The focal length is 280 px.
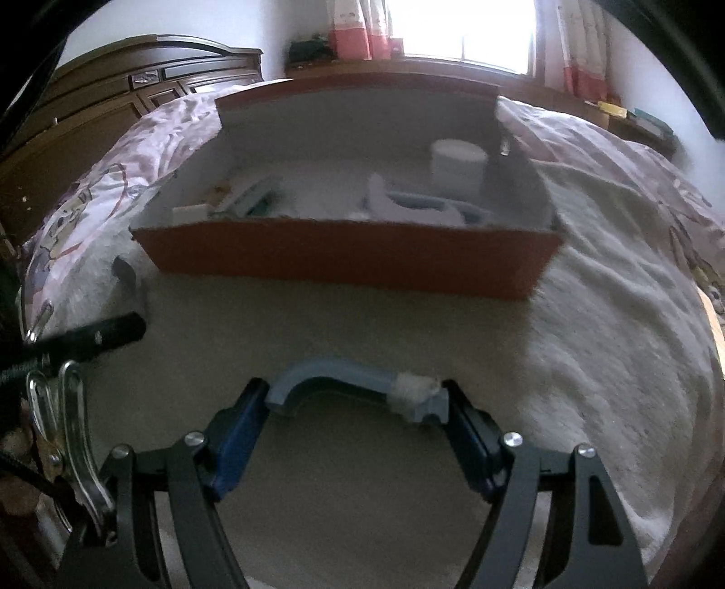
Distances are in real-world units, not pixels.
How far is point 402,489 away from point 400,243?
0.109 m

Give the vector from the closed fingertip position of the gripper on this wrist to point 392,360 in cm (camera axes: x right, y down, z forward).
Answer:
(1.9, -1.2, 0.3)

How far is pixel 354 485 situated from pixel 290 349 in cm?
7.4

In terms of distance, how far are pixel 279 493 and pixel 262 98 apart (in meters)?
0.308

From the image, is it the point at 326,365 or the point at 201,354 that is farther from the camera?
the point at 201,354

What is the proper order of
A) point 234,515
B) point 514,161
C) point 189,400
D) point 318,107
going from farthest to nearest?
1. point 318,107
2. point 514,161
3. point 189,400
4. point 234,515

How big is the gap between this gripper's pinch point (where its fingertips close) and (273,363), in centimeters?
4.3

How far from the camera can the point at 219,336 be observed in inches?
5.85

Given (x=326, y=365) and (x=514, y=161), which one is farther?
(x=514, y=161)

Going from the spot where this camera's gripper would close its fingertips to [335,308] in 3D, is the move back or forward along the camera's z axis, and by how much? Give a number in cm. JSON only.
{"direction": "forward", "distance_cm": 2.2}

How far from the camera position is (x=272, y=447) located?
0.113 metres

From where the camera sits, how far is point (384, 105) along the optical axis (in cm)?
19.7

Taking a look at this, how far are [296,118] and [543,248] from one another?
242 mm

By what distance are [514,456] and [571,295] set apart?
5.33 inches

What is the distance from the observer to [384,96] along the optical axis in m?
0.190

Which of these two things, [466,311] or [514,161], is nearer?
[466,311]

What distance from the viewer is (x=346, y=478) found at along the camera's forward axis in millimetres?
103

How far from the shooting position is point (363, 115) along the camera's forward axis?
0.210 metres

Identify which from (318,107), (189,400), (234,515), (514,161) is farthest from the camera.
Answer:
(318,107)

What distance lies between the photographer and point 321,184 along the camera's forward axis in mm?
223

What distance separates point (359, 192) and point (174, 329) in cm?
17.1

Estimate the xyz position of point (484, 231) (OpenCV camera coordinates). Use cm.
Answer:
(5.9, -3.5, 10.9)

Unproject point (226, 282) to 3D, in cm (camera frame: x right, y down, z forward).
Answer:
(-8.3, -1.8, 17.1)

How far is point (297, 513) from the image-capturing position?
0.311 feet

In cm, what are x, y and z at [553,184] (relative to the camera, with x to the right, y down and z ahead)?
(21.4, -13.3, 21.3)

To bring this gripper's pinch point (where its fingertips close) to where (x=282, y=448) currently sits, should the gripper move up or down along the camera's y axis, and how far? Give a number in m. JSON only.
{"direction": "down", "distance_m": 0.026}

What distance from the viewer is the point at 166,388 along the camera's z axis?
132mm
